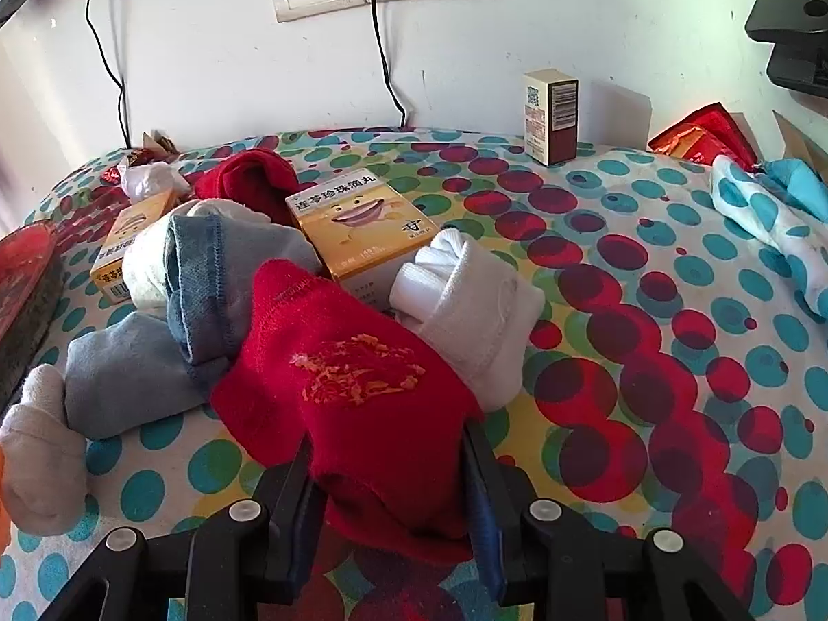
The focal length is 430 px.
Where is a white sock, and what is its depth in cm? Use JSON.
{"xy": [465, 318], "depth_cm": 12.9}
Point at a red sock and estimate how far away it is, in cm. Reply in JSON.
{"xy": [349, 380], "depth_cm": 10.1}
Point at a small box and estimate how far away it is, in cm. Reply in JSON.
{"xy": [551, 116], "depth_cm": 23.5}
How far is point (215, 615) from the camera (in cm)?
5.0
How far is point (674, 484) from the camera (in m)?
0.113
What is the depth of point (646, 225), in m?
0.206
